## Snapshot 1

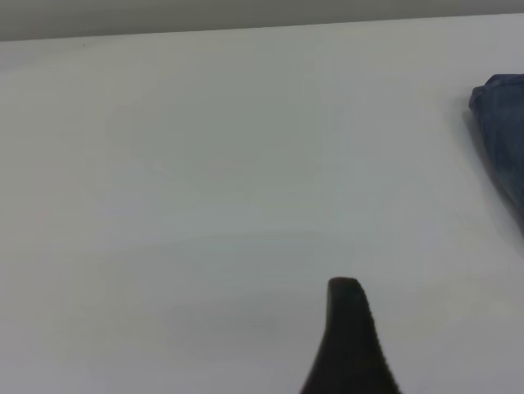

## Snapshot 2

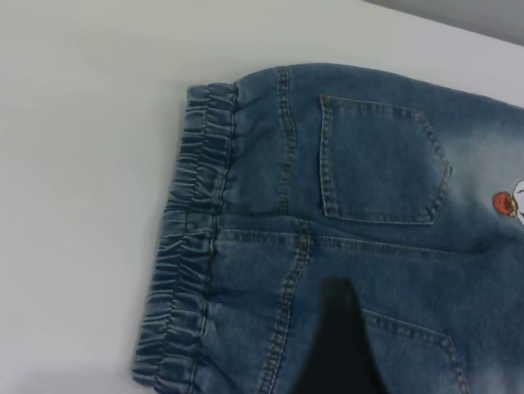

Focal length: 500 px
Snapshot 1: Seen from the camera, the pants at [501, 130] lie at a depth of 56 cm.
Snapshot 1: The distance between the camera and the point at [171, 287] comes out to 48 cm.
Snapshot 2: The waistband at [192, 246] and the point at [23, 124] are 16 cm apart.
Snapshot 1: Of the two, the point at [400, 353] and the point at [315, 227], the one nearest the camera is the point at [400, 353].
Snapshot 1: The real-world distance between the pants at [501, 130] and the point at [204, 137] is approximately 33 cm.
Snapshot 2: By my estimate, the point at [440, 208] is 46 cm from the camera.
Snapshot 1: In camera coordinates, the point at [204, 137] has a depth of 59 cm.
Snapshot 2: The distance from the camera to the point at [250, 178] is 41 cm.
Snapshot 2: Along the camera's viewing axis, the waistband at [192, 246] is 38 cm out.
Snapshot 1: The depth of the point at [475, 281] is 47 cm.
